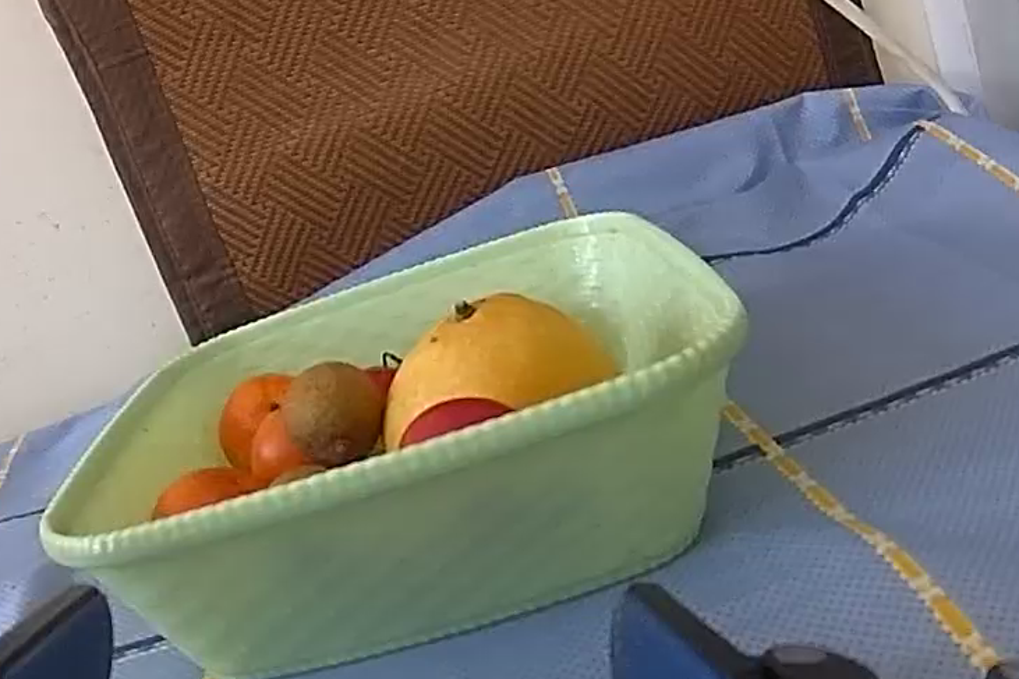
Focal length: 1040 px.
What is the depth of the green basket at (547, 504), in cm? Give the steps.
Real size ≈ 14.8 cm
Edges: (72, 568), (735, 352)
Size in the image = sqrt((735 - 72)^2 + (568 - 352)^2) = 697 px
Depth = focal length * real size / size in the image = 1040 * 14.8 / 697 = 22.1 cm
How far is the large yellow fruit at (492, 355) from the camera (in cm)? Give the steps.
Real size ≈ 5.1 cm
Edges: (390, 387), (584, 327)
Size in the image = sqrt((584 - 390)^2 + (387 - 327)^2) = 203 px
Depth = focal length * real size / size in the image = 1040 * 5.1 / 203 = 26.1 cm
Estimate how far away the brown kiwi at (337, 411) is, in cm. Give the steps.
Real size ≈ 2.6 cm
Edges: (290, 435), (379, 391)
Size in the image = sqrt((379 - 290)^2 + (435 - 391)^2) = 99 px
Depth = focal length * real size / size in the image = 1040 * 2.6 / 99 = 27.3 cm
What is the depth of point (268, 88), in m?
0.485
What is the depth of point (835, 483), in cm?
23.2
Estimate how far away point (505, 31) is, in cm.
47.8
